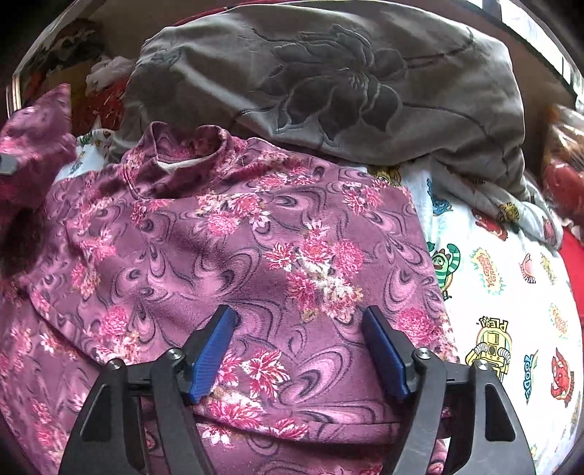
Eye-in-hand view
Checking: how far is the grey embroidered blanket at <347, 84> from my camera right now? Give it in cm. Round it. Don't use digits. Nineteen centimetres
So how far away from us is the spot at <356, 199> in this picture? Give it in cm. Round it. Don't use digits. Sixteen centimetres
Compute the norm of the vector from the grey embroidered blanket at <347, 84> to the spot at <150, 373>. Give it in cm. Round it. Don't use digits. Twenty-eight centimetres
